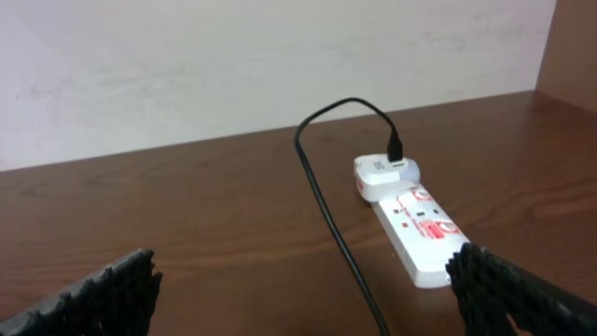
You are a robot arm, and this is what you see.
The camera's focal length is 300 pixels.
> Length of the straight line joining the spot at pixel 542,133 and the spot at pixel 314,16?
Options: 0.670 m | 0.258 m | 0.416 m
0.416 m
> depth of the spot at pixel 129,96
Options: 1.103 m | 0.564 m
0.564 m
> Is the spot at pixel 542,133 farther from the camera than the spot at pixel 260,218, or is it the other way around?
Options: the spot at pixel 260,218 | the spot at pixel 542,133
the spot at pixel 542,133
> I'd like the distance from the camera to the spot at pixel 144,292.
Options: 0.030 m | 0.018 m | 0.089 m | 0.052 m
0.089 m
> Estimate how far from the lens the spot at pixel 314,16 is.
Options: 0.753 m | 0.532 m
0.532 m
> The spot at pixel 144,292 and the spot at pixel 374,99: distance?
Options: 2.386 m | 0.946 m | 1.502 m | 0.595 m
0.595 m
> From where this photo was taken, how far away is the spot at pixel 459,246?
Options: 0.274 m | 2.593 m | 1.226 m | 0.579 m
0.274 m
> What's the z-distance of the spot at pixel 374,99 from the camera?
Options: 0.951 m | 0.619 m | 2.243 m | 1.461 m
0.619 m
